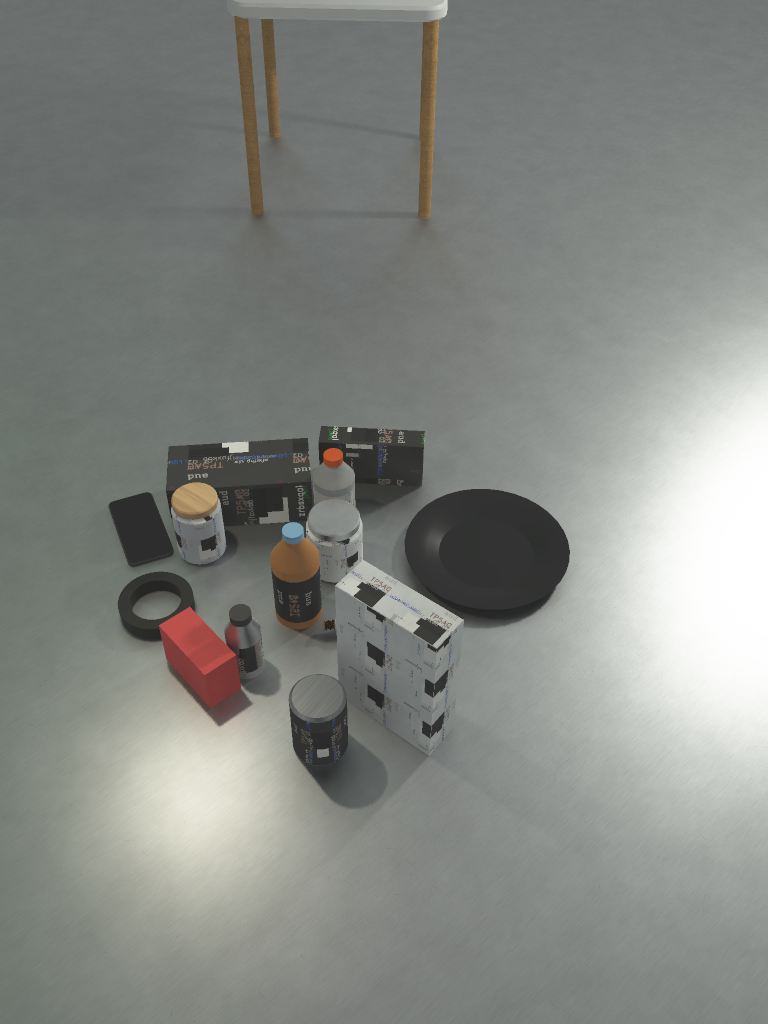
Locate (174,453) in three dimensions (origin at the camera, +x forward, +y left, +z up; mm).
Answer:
(1691, 336, 94)

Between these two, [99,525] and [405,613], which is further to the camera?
[99,525]

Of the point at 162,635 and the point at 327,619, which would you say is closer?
the point at 162,635

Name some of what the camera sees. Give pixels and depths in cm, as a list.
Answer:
- can [319,719]: 131.5 cm
- jar [336,537]: 154.5 cm

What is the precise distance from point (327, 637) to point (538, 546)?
37.2 cm

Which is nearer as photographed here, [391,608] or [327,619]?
[391,608]

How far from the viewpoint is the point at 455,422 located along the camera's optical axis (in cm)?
188.7

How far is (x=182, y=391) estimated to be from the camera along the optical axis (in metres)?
1.942

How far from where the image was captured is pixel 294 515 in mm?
1698

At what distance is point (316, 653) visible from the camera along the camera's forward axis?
152.2 cm

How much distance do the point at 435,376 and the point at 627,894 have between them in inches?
40.43

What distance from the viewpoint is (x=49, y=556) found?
5.415ft

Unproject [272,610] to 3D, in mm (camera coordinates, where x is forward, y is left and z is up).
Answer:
(1578, 167, -148)

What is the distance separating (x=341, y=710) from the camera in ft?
4.354

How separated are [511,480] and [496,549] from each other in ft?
0.549

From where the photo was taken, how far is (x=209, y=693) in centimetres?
143.1

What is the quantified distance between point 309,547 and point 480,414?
22.00 inches

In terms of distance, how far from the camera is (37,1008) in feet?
3.848
